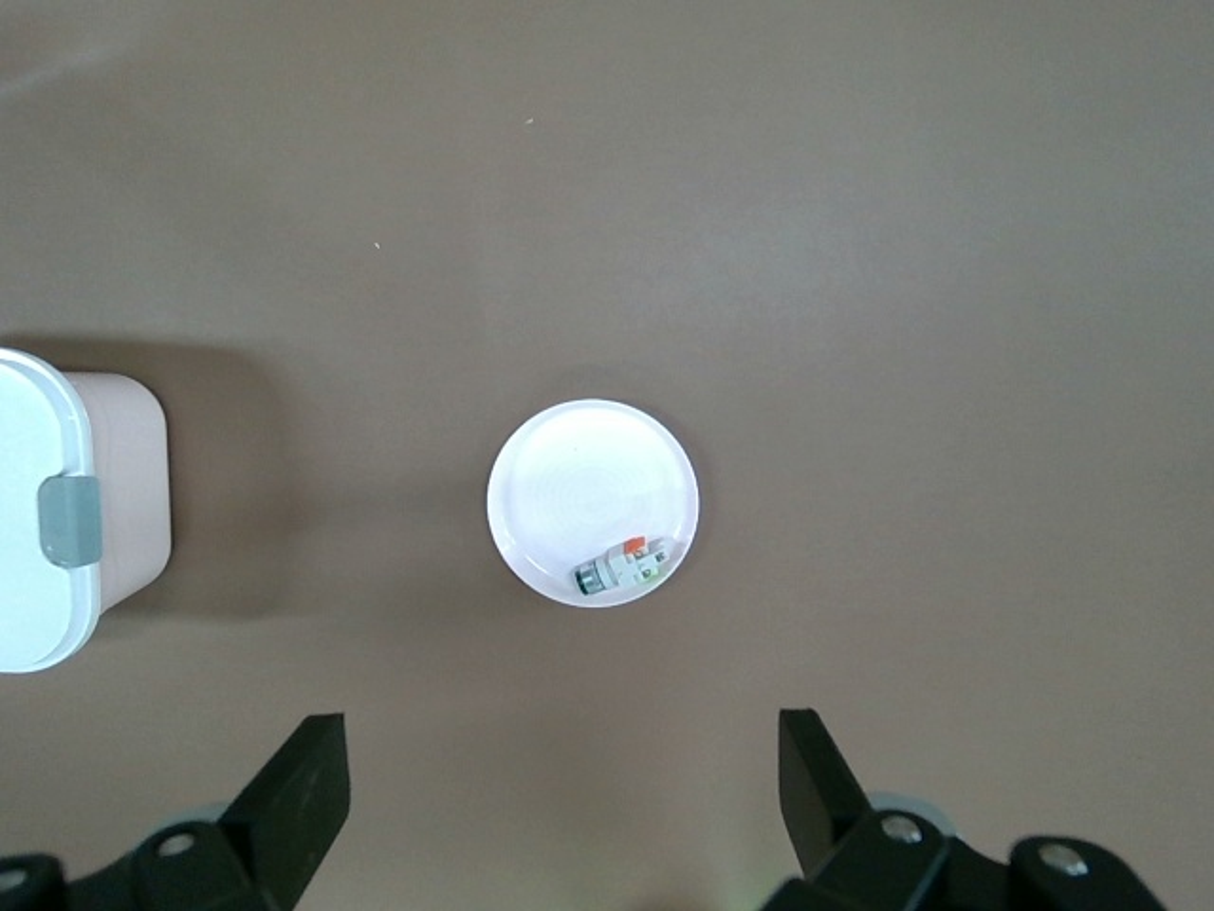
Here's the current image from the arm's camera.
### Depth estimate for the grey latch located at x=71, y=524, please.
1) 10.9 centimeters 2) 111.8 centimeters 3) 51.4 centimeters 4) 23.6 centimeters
3)

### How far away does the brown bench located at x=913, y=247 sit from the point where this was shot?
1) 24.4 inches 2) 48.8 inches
1)

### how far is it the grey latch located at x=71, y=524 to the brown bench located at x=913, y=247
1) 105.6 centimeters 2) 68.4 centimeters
2)

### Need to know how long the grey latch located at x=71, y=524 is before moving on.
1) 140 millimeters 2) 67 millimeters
2)

